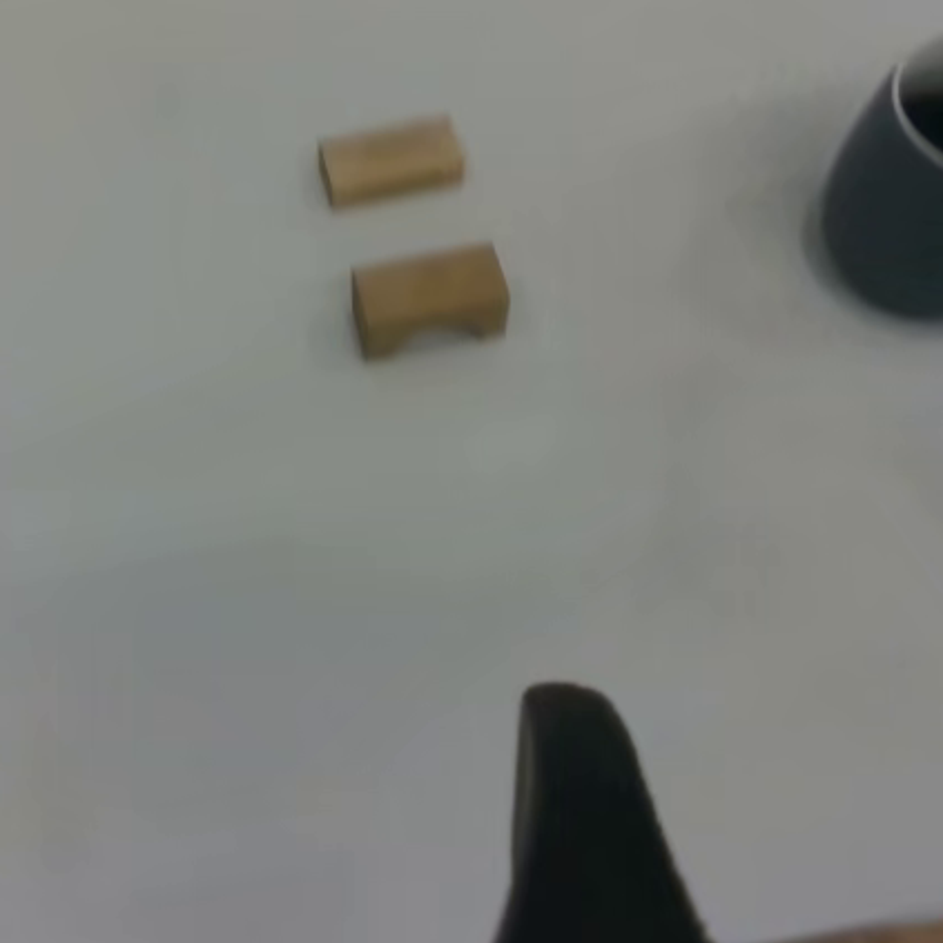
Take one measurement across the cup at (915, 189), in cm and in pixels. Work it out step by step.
True span ≈ 10.7 cm
Endpoints: (915, 54), (915, 319)
Span in the image = 319 - 54 = 265 px
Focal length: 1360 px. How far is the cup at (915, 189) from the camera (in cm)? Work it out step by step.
Depth = focal length * true span / span in the image = 1360 * 10.7 / 265 = 54.9 cm
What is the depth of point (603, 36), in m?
0.657
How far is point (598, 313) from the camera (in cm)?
58.1
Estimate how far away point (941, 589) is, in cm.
51.4
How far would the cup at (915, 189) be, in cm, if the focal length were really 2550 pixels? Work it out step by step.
Depth = focal length * true span / span in the image = 2550 * 10.7 / 265 = 103.0 cm
